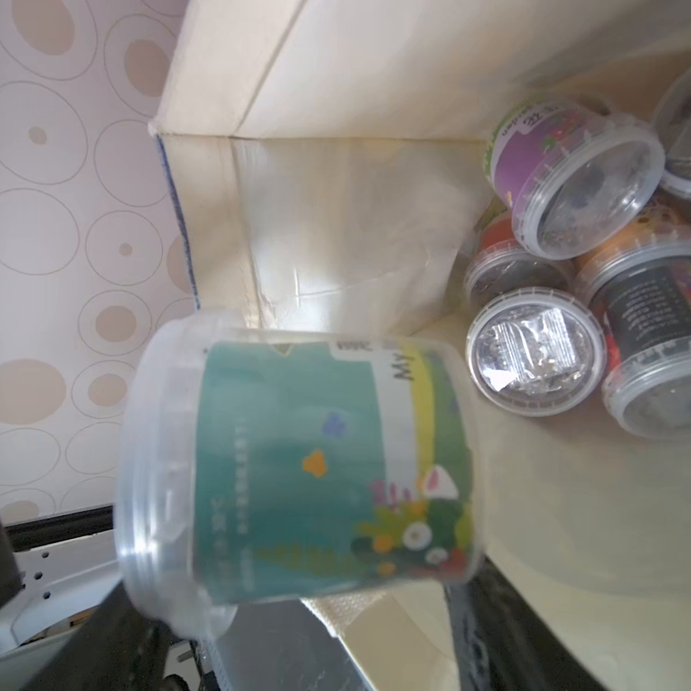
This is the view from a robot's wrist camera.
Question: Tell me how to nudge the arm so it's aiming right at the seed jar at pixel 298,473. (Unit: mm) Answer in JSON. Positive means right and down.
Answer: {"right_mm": -3, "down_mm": -39}

